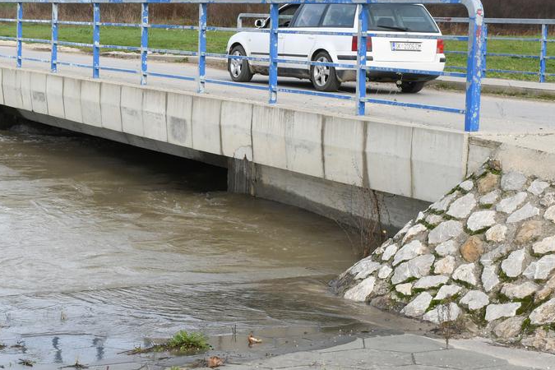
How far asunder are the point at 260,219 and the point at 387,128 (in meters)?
2.57

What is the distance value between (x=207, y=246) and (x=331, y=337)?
11.7ft

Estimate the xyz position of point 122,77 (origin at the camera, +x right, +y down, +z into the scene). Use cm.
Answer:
(-228, -157, 1488)

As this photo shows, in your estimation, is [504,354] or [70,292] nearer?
[504,354]

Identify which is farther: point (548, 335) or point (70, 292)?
point (70, 292)

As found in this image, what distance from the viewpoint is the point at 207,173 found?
14.4 m

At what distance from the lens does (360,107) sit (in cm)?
952

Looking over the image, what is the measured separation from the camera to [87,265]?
9.04 metres

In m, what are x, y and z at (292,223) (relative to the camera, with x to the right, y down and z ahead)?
(0.15, 0.40, 10.70)

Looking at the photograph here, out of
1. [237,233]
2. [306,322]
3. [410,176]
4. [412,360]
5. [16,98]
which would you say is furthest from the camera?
[16,98]

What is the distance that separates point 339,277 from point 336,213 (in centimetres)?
237

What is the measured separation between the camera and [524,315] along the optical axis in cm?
637

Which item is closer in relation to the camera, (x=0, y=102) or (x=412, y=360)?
(x=412, y=360)

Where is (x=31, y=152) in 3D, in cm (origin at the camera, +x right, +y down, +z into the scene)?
(-404, -53, 1666)

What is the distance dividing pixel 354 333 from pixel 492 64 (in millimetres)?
19270

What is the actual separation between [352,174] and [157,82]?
18.1 ft

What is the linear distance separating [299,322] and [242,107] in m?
4.32

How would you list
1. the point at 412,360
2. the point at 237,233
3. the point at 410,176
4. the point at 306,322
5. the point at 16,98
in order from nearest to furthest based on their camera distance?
the point at 412,360 → the point at 306,322 → the point at 410,176 → the point at 237,233 → the point at 16,98

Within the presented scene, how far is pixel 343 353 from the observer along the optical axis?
602 centimetres

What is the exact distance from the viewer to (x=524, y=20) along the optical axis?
62.3 ft

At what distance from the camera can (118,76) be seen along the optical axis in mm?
15316

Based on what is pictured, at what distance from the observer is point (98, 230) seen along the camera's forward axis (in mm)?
10664

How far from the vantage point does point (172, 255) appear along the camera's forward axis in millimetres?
9519
